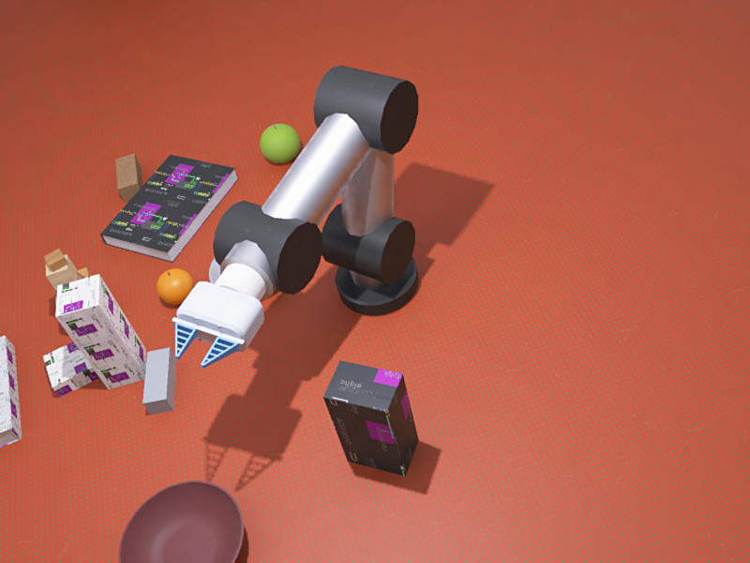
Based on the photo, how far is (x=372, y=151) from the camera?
3.979 ft

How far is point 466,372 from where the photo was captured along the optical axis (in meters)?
1.281

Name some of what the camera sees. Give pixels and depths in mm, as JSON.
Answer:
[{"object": "block", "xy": [159, 381], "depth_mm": 1324}, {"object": "book", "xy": [170, 207], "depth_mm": 1613}]

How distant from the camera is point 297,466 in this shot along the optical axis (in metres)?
1.219

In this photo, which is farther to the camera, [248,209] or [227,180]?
[227,180]

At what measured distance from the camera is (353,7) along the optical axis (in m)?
2.053

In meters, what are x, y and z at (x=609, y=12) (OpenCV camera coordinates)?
(0.531, -0.608, 1.855)

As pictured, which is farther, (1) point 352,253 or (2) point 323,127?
(1) point 352,253

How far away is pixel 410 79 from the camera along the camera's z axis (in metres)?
1.813

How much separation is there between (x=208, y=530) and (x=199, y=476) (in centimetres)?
9.5

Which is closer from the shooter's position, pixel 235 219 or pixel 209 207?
pixel 235 219

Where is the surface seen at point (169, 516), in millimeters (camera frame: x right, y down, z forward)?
(-298, 340, 1186)

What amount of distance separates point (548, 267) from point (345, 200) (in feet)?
1.226

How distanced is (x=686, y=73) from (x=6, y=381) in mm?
1417

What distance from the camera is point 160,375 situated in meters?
1.331

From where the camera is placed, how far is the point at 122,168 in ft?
5.606

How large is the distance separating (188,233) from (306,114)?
1.316ft

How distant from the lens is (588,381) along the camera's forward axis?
123.4cm
